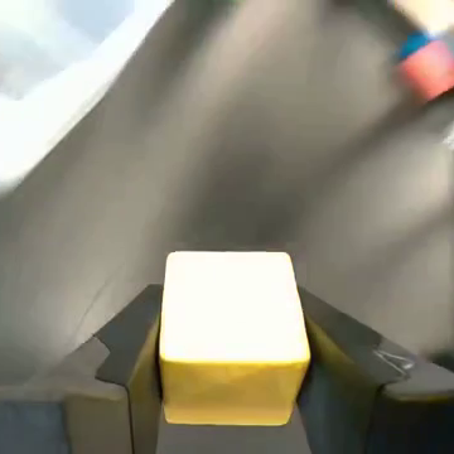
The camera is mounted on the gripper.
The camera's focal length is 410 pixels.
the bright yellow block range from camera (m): 0.079
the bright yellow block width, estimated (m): 0.028
